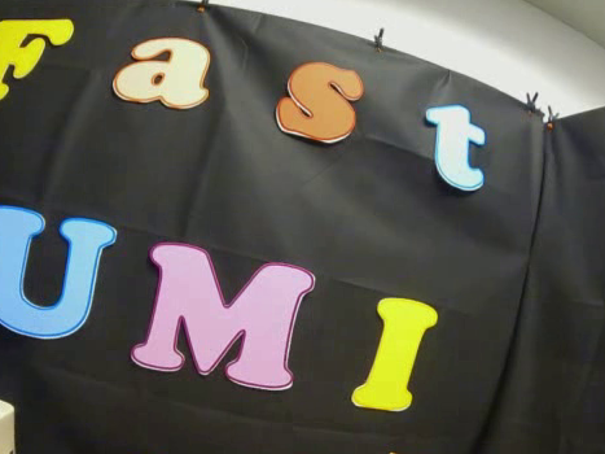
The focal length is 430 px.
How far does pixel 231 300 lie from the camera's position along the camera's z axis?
856mm

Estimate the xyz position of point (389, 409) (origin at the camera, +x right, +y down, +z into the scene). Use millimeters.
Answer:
(211, 476, 870)

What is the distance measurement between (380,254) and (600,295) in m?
0.568

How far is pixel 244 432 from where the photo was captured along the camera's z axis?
0.799 m

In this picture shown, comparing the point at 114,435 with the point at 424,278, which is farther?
the point at 424,278

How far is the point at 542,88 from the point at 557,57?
306 mm

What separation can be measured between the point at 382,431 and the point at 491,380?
33.2 cm

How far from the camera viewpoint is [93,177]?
33.25 inches

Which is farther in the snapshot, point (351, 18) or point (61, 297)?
point (351, 18)

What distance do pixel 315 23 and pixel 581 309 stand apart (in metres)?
1.129

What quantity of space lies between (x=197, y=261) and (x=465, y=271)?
0.646 metres

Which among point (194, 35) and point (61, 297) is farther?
point (194, 35)

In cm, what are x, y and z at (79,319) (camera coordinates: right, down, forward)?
(-48.0, 21.6, 78.1)

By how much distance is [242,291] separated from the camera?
864 millimetres

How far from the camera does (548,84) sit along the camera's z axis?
1.262 metres

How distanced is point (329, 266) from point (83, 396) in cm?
64.7

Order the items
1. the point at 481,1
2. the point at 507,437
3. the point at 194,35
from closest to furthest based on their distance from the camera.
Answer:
the point at 507,437
the point at 194,35
the point at 481,1

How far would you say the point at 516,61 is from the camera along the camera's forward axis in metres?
1.253

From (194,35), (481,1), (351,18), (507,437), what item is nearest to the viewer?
(507,437)

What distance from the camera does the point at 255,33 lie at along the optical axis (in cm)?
100.6

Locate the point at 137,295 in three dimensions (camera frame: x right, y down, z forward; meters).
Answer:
(-0.349, 0.158, 0.821)

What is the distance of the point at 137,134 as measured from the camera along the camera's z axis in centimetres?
88.6

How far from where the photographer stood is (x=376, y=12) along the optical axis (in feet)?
3.845
